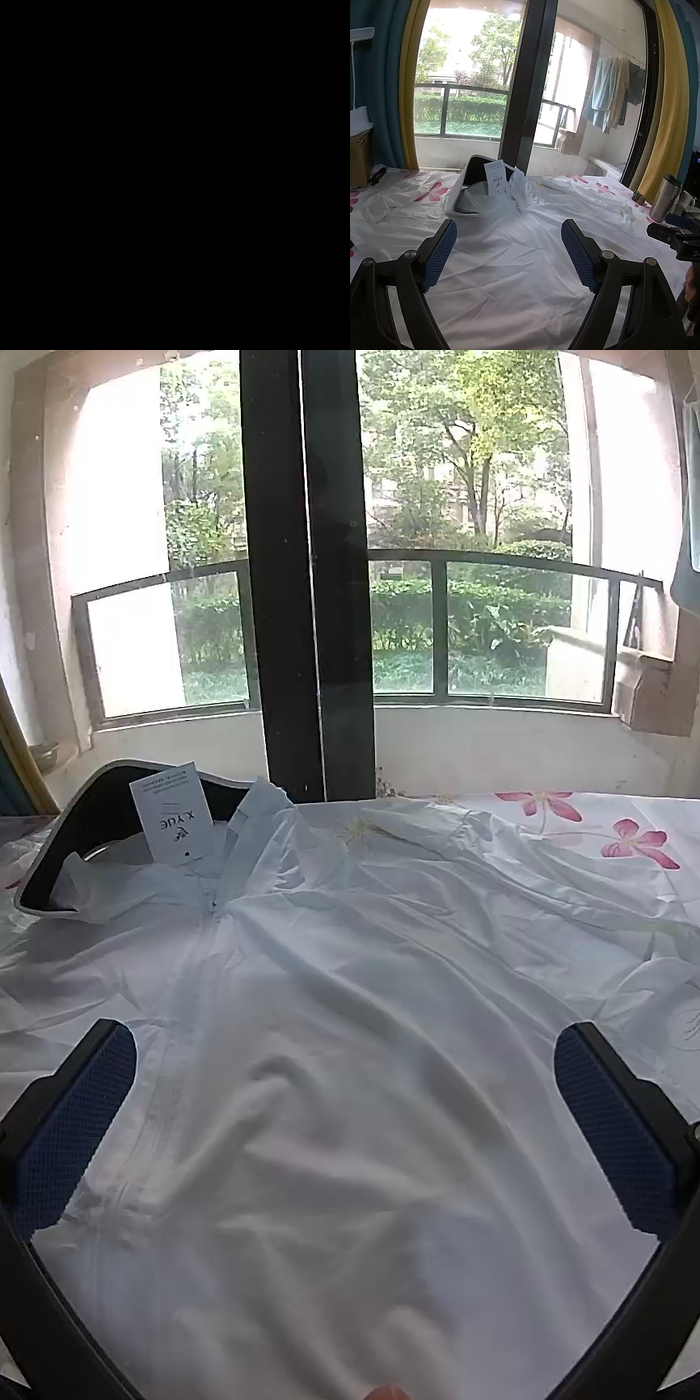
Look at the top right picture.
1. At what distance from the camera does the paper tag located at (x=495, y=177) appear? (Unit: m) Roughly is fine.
Looks like 0.41 meters.
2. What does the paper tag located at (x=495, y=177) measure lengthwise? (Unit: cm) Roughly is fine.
Roughly 8 centimeters at its longest.
